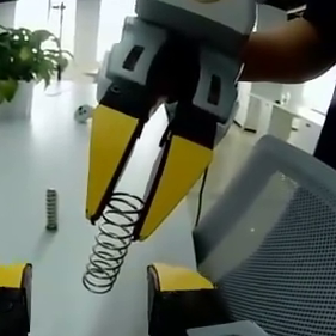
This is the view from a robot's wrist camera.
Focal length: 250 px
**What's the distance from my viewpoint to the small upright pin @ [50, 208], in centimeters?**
27.7 centimeters

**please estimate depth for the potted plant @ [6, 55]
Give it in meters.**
0.581 meters

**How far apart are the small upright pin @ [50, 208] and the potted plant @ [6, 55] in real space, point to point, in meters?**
0.589 meters

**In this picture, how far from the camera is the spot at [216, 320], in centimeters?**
7.2 centimeters

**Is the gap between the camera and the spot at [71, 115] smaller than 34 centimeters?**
No

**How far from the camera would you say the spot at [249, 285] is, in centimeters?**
24.6 centimeters

